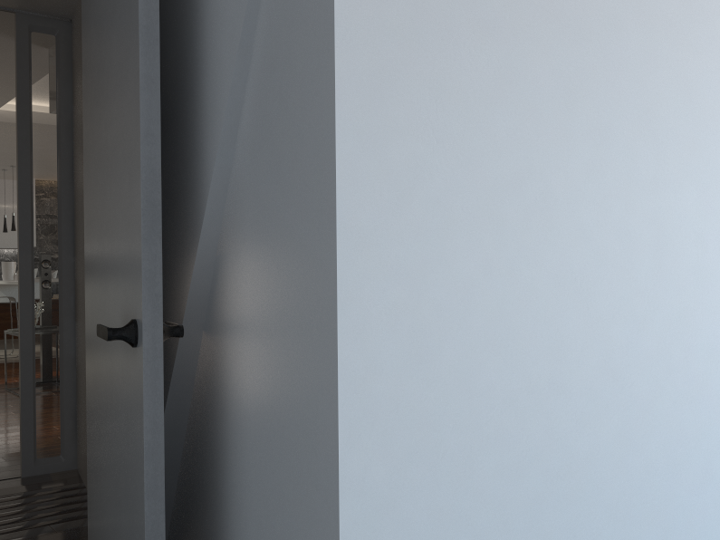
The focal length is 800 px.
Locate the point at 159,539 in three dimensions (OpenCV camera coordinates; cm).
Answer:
(-41, 55, 167)

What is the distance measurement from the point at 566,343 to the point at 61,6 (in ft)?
12.7

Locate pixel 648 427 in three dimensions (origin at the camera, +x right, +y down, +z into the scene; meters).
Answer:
(0.55, 0.30, 1.47)

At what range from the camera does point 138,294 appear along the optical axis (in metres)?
1.70

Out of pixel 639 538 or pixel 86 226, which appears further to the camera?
pixel 86 226

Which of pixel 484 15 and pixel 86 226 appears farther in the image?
pixel 86 226

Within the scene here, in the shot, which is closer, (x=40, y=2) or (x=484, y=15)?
(x=484, y=15)

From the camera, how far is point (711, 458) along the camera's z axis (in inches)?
61.1

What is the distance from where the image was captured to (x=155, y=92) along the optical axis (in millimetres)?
1671

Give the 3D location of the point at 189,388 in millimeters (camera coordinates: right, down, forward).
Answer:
(-423, 296, 2036)

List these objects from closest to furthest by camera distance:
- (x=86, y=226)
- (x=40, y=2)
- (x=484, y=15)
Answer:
(x=484, y=15) < (x=86, y=226) < (x=40, y=2)

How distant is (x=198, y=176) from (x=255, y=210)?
0.94 feet

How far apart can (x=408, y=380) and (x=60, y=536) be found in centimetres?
271

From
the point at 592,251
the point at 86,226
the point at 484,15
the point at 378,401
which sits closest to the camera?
the point at 378,401

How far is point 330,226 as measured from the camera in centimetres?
122

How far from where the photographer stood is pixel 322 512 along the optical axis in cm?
125

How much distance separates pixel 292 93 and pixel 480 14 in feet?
1.11

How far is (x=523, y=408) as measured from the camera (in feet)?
4.41

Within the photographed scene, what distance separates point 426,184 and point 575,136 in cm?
33

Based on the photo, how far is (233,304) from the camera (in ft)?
5.59

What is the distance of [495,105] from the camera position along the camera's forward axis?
4.34 feet

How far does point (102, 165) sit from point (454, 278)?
122cm

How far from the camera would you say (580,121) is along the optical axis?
4.60 feet
